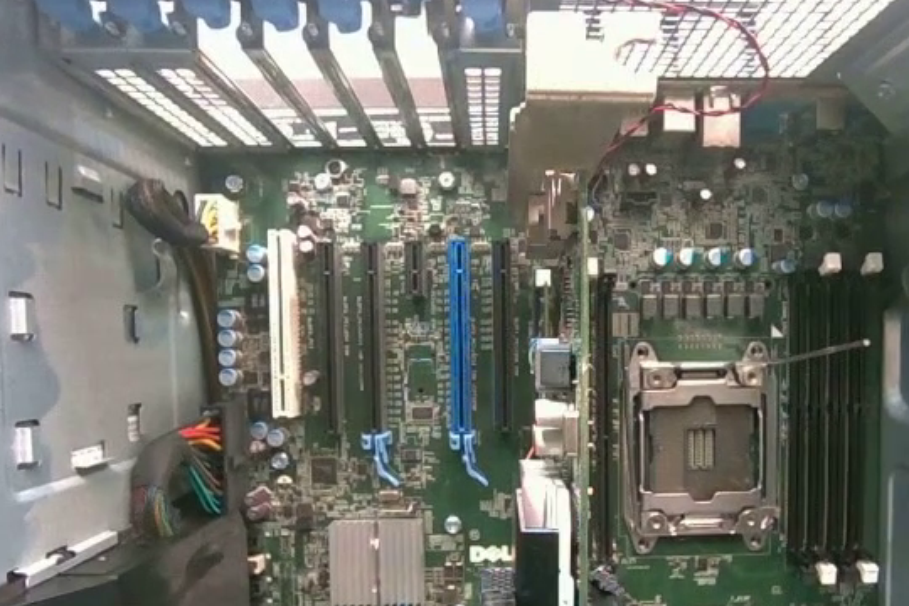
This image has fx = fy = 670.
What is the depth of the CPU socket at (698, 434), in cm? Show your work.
Actual size ≈ 8.4 cm
Edges: (697, 363), (700, 536)
Apparent size = √((700 - 697)² + (536 - 363)²) = 173 px
Distance = focal length · actual size / apparent size = 670 · 8.4 / 173 = 32.5 cm
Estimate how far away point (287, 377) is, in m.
0.305
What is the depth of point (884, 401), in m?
0.325
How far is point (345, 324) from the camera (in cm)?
31.5
